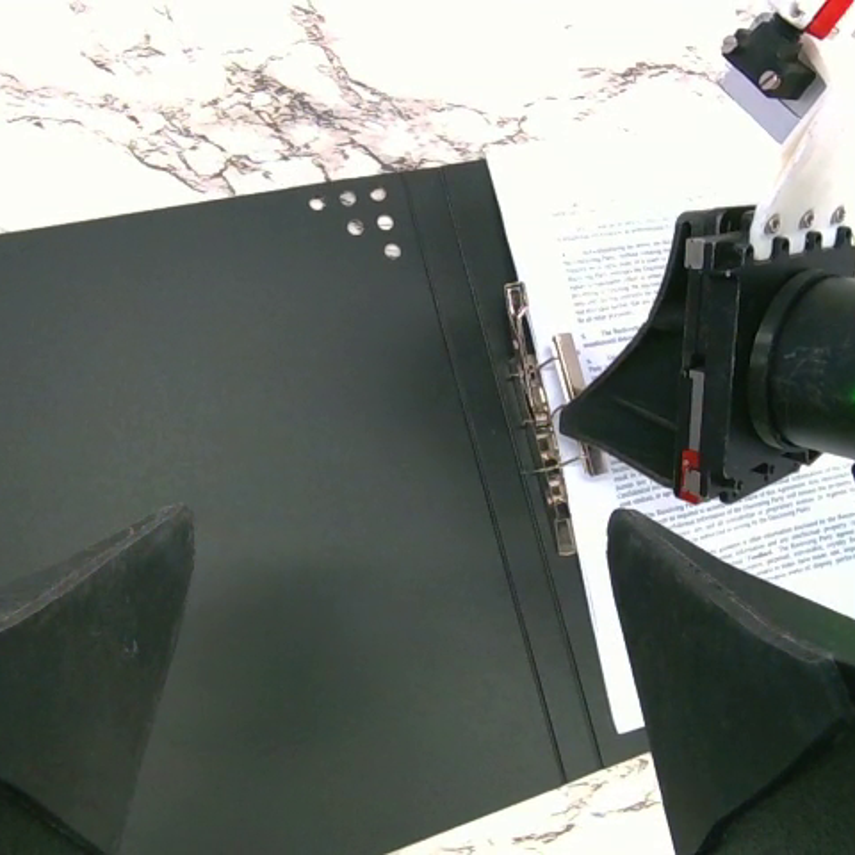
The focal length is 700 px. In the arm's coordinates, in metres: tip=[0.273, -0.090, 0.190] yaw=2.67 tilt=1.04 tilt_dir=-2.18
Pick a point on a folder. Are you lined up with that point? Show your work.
Folder: pixel (296, 364)
Spot straight below the gripper: (331, 533)
Error right in the image ≈ -0.018 m
Error up in the image ≈ 0.079 m
Image right, in the arm's axes = (cos(yaw), sin(yaw)) = (cos(2.67), sin(2.67)) = (-0.891, 0.454)
Image up, in the arm's axes = (-sin(yaw), cos(yaw)) = (-0.454, -0.891)
Move = error right · image right + error up · image up = -0.018 · (-0.891, 0.454) + 0.079 · (-0.454, -0.891) = (-0.020, -0.079) m
Target = tip + move = (0.273, -0.090) + (-0.020, -0.079) = (0.253, -0.169) m
Length of the move = √((-0.020)² + (-0.079)²) = 0.081 m
Lined up (within 0.02 m)? 0.081 ≥ 0.02, so no
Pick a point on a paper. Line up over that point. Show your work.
Paper: pixel (590, 214)
Spot straight below the gripper: (331, 533)
Error right in the image ≈ 0.131 m
Error up in the image ≈ 0.166 m
Image right, in the arm's axes = (cos(yaw), sin(yaw)) = (cos(2.67), sin(2.67)) = (-0.891, 0.454)
Image up, in the arm's axes = (-sin(yaw), cos(yaw)) = (-0.454, -0.891)
Move = error right · image right + error up · image up = 0.131 · (-0.891, 0.454) + 0.166 · (-0.454, -0.891) = (-0.192, -0.088) m
Target = tip + move = (0.273, -0.090) + (-0.192, -0.088) = (0.081, -0.178) m
Length of the move = √((-0.192)² + (-0.088)²) = 0.211 m
Lined up before the move (within 0.02 m)? 0.211 ≥ 0.02, so no
